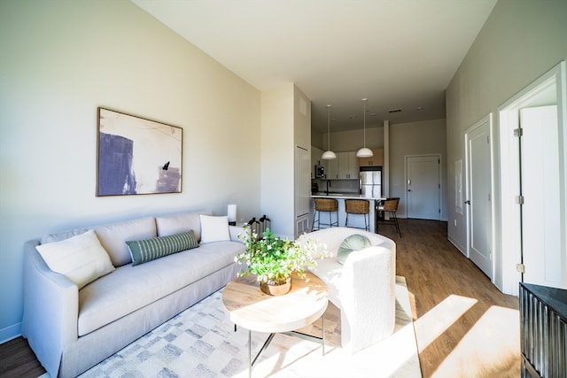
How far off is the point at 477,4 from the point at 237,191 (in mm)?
4135

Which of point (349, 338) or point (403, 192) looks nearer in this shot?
point (349, 338)

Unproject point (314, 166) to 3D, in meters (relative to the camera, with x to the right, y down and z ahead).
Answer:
(1.10, -0.77, 7.71)

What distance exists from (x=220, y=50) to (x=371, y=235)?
346 centimetres

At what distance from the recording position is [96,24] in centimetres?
220

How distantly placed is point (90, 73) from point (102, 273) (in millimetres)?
1912

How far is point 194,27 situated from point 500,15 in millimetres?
3619

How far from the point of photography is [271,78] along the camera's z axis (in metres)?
4.30

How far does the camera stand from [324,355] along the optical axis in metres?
1.54

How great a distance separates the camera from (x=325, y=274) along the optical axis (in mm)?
2008

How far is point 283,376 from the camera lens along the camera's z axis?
137 cm

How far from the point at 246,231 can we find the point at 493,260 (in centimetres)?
304

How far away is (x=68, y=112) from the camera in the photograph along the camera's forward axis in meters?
2.02

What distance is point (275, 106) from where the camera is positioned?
473 cm

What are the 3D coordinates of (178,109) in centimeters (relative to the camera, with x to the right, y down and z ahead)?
(-146, -111, 306)

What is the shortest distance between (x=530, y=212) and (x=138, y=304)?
3853mm

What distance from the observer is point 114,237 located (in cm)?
209

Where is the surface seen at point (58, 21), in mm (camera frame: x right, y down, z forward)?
(-2002, -1493, 1964)

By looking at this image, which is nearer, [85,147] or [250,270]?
[250,270]

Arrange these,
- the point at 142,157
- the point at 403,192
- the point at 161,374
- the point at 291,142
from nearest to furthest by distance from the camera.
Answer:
the point at 161,374
the point at 142,157
the point at 291,142
the point at 403,192

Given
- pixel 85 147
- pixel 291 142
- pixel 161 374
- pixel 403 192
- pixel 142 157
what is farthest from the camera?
pixel 403 192

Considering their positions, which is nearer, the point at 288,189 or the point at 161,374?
the point at 161,374

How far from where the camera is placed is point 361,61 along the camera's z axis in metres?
3.71
